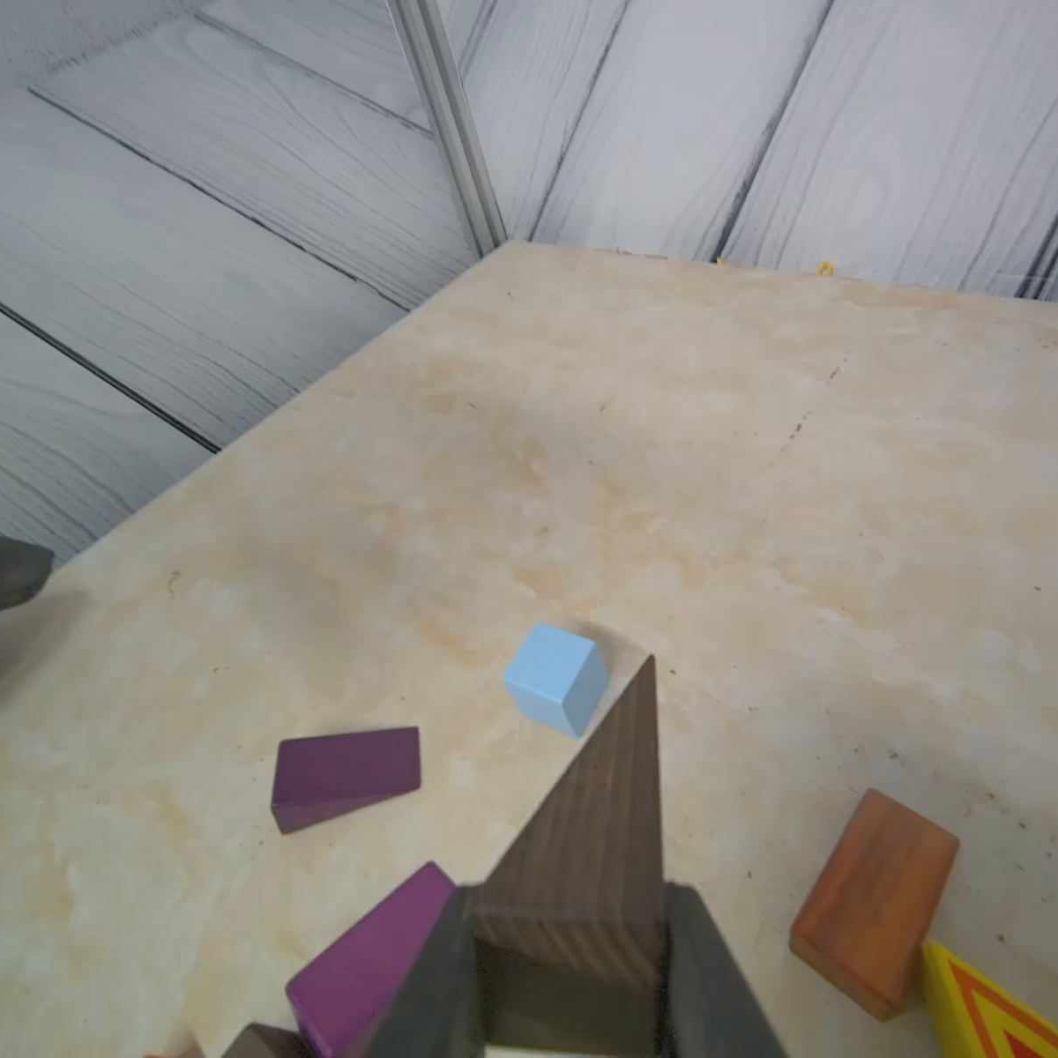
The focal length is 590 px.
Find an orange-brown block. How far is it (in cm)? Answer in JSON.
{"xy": [857, 935], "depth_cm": 16.9}
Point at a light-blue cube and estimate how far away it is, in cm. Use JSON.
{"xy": [557, 674], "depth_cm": 23.3}
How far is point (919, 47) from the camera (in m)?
0.36
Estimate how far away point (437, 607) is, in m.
0.32
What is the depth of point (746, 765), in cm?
22.3
